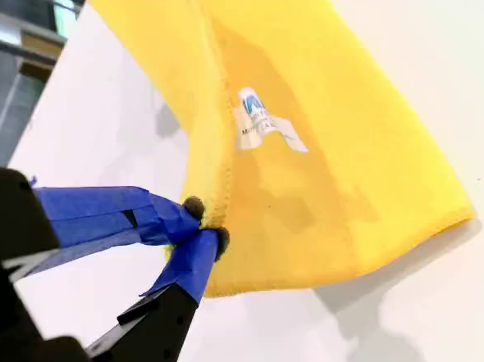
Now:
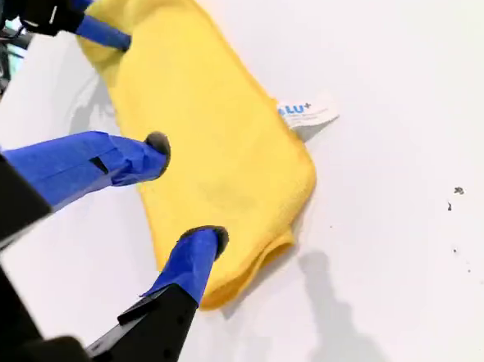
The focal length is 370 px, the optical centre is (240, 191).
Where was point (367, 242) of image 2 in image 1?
out of view
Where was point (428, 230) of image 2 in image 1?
out of view
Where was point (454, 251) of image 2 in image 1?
out of view
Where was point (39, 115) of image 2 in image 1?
[113, 69]
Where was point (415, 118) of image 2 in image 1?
out of view
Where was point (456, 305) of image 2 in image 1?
out of view
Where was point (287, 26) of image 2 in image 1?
out of view
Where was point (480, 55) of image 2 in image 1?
out of view
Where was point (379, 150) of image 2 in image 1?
out of view
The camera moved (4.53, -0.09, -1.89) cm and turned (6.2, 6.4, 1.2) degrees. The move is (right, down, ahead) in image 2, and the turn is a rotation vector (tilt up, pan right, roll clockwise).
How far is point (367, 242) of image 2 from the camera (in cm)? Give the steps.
Same point in image 1: out of view, so can't triangulate
Estimated depth: about 21.5 cm
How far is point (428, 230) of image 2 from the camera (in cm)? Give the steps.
Same point in image 1: out of view, so can't triangulate
Estimated depth: about 19.7 cm
